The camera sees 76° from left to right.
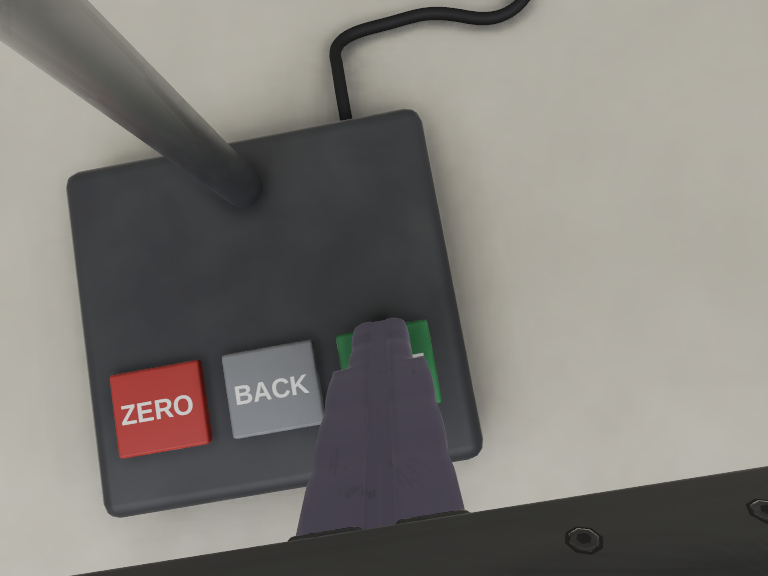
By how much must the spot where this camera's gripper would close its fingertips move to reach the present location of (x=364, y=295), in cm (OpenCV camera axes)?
(-0.8, -2.1, 0.9)

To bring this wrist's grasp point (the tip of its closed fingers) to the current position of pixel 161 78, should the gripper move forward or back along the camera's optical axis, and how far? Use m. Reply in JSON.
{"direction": "back", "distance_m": 0.074}

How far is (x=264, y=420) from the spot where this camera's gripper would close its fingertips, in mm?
59

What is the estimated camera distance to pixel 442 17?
253 millimetres

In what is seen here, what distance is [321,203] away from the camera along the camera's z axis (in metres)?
0.220

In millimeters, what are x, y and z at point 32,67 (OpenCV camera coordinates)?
(-190, -119, 267)

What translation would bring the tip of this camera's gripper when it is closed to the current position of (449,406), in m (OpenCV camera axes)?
(0.028, 0.025, 0.003)

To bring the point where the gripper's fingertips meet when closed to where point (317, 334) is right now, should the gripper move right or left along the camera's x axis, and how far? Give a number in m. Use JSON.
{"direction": "left", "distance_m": 0.029}

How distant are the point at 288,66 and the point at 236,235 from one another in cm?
10.2

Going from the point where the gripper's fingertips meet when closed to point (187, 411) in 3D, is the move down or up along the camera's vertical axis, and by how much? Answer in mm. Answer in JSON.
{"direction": "down", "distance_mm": 28}

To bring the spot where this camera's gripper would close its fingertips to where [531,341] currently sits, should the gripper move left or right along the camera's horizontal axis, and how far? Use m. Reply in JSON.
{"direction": "right", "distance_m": 0.072}

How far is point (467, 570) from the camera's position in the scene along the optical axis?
2.51 inches

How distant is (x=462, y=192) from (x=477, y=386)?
0.317ft

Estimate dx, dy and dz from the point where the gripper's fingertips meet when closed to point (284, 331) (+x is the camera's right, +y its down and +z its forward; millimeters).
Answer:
(-43, -6, 9)

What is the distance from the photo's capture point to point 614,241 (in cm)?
24.3

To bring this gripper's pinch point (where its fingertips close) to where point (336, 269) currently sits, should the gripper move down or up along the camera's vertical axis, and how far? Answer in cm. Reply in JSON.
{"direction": "up", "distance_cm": 3.3}

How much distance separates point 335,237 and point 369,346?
0.063 metres

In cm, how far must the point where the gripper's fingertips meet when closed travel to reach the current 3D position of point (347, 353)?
1.6

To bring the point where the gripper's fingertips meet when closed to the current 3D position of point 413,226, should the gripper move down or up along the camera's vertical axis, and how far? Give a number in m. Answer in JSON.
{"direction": "up", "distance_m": 0.052}

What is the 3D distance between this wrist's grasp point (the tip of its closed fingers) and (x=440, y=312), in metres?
0.029
